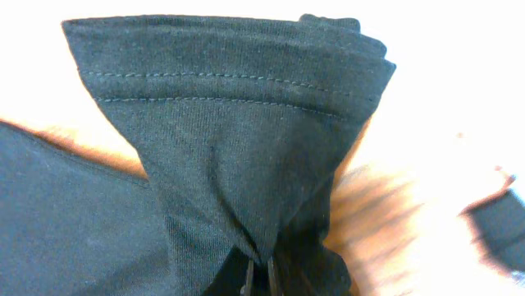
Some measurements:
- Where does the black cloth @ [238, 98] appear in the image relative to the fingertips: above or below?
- above
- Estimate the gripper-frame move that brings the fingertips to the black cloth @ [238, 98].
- 1.0 centimeters to the left; 4.0 centimeters up; 5.3 centimeters forward
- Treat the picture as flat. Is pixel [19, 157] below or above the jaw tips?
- above
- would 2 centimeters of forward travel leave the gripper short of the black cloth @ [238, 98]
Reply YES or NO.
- YES
